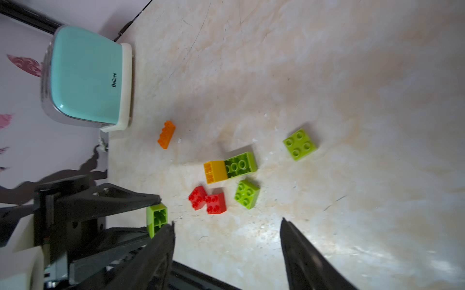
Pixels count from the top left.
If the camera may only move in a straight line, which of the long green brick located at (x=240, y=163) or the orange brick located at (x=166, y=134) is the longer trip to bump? The orange brick
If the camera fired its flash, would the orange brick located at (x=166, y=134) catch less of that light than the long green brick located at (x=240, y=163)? Yes
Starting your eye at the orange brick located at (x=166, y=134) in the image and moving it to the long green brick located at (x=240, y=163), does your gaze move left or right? Right
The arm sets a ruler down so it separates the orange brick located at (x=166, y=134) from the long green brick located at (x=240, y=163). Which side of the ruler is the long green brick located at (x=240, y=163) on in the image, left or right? Right
